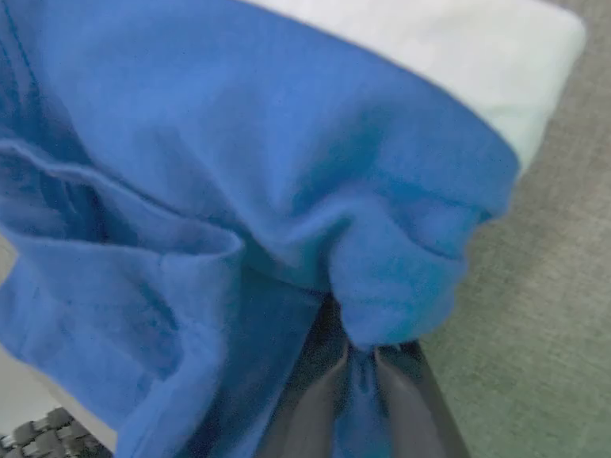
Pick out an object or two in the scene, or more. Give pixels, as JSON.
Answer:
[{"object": "garment", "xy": [215, 165]}]

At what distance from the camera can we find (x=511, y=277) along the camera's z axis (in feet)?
0.320

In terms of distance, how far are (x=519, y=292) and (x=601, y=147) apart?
43mm

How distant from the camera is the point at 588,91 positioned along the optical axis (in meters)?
0.095

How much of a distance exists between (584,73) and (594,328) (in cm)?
6.8

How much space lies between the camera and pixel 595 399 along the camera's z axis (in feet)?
0.284

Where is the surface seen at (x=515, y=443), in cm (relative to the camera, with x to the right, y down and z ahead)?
(5.6, 5.8, 9.5)

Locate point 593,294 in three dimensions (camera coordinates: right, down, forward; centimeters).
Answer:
(7.3, 1.6, 8.9)

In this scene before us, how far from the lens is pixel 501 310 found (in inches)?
3.85

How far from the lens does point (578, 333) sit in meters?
0.089

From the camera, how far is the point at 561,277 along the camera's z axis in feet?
0.303

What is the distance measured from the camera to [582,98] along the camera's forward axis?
0.095m

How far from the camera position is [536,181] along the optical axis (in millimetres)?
97
